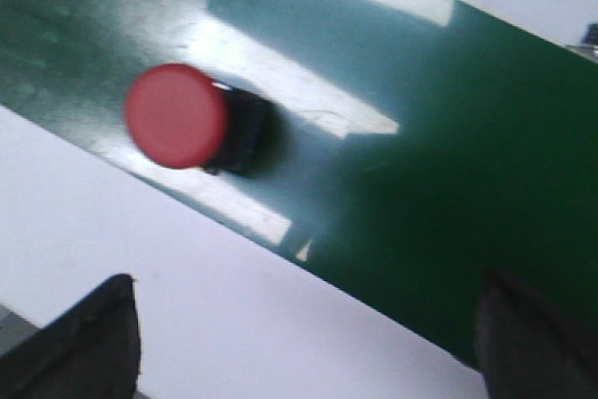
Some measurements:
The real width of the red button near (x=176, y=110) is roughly 2.9 centimeters.
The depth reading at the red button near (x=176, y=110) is 15.6 centimeters.
